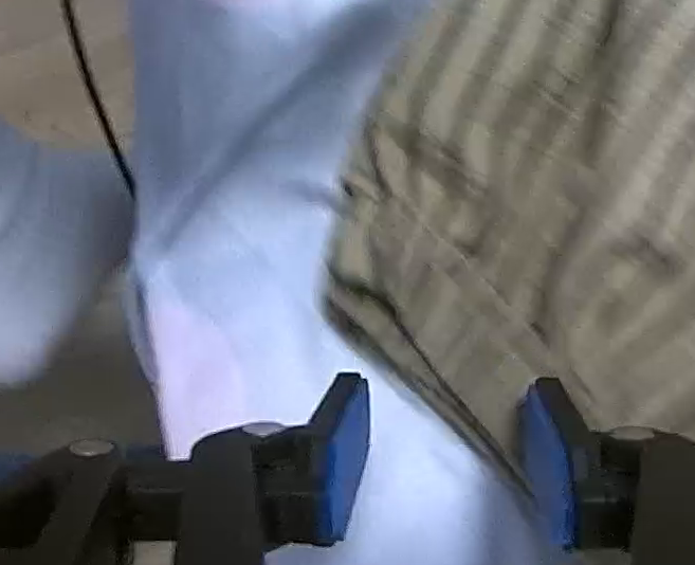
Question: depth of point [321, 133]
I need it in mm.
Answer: around 224 mm

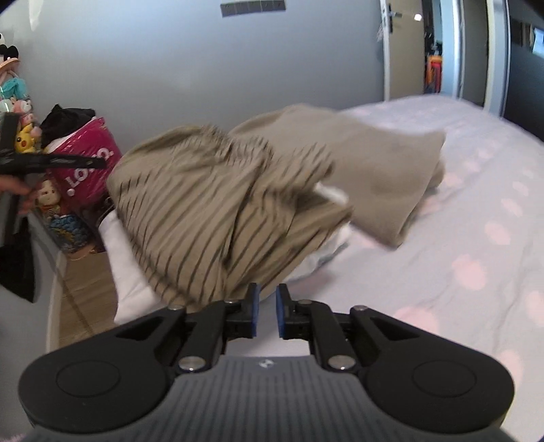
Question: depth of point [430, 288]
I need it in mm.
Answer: around 314 mm

